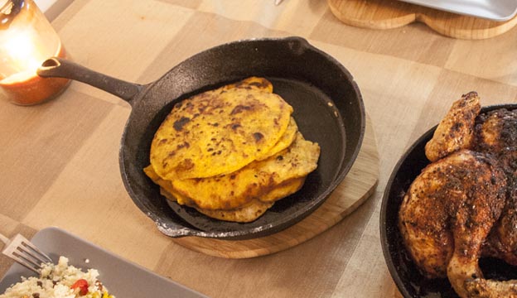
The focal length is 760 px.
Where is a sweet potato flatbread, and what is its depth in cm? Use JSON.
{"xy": [245, 179], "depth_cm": 79.4}
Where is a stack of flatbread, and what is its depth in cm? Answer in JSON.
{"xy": [230, 151], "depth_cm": 80.4}
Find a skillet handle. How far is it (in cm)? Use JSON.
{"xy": [88, 78], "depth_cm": 88.7}
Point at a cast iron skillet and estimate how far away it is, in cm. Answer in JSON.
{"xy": [215, 69], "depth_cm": 91.8}
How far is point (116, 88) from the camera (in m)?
0.873
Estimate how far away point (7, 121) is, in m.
1.032
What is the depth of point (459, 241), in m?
0.653
